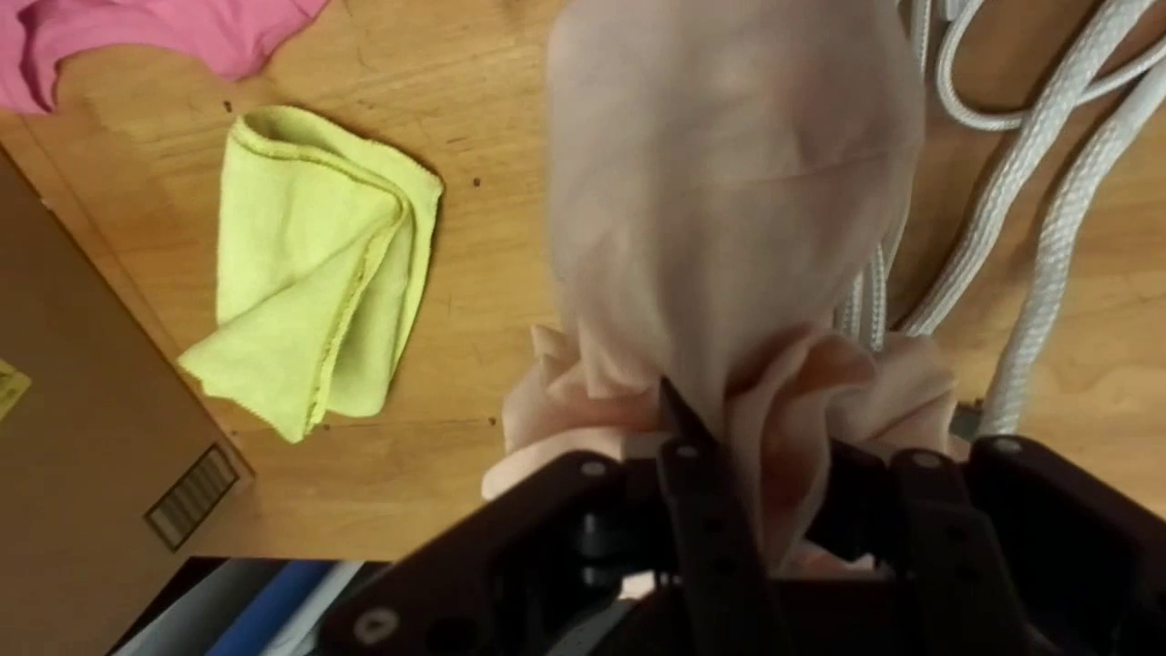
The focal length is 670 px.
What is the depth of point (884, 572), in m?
0.088
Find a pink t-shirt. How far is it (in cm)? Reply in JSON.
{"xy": [224, 30], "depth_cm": 33.3}
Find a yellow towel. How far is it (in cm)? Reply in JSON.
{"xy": [330, 199], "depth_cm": 36.1}
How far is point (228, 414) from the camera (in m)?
0.513
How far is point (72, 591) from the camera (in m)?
0.407
